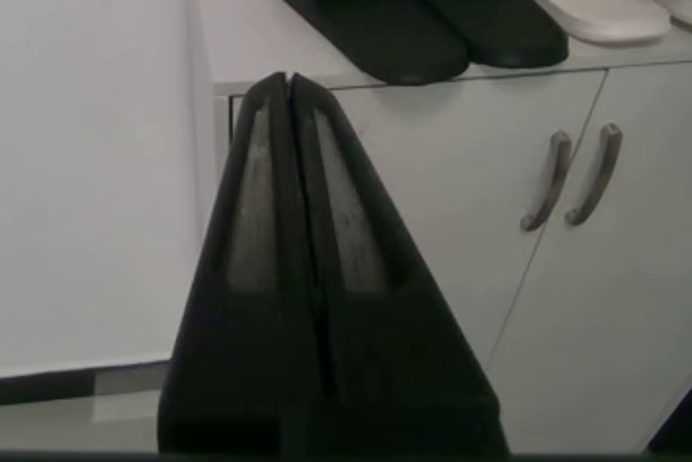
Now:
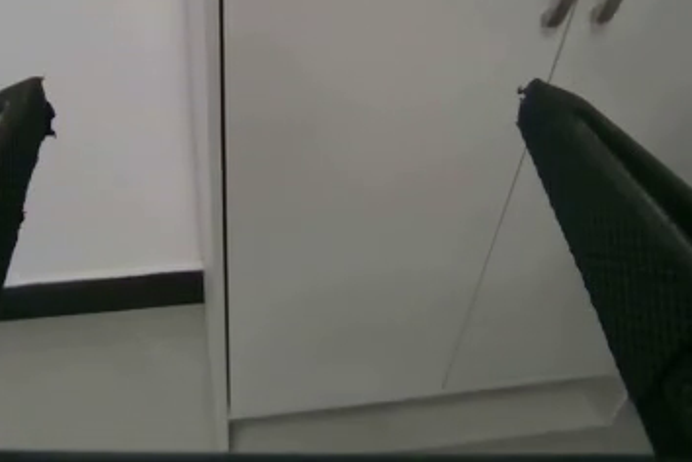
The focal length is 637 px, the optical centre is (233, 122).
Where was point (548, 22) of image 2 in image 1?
[527, 226]
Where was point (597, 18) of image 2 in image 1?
[571, 221]
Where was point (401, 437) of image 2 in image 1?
out of view
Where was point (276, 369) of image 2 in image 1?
out of view
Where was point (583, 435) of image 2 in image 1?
out of view
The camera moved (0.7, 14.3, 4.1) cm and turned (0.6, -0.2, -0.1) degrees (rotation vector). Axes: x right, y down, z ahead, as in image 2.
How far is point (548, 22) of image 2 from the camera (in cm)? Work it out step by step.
Match in image 1: (527, 226)
Lens distortion: small
With the camera's turn undone = (527, 226) rotated by (-0.6, 0.2, 0.1) degrees = (530, 234)
Disparity in y = 234 - 22 = 212 px
Pixels from centre = 234 - 122 = 112 px
Depth = (focal length * move down - pixels from centre * move ahead) / disparity = (637 * 14.3 - 112 * 4.1) / 212 = (9109.1 - 459.2) / 212 = 8649.9 / 212 = 40.8 cm
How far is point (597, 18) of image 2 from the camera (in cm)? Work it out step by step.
Match in image 1: (571, 221)
Lens distortion: small
With the camera's turn undone = (571, 221) rotated by (-0.6, 0.2, 0.1) degrees = (574, 229)
Disparity in y = 229 - 18 = 211 px
Pixels from centre = 229 - 122 = 107 px
Depth = (focal length * move down - pixels from centre * move ahead) / disparity = (637 * 14.3 - 107 * 4.1) / 211 = (9109.1 - 438.7) / 211 = 8670.4 / 211 = 41.1 cm
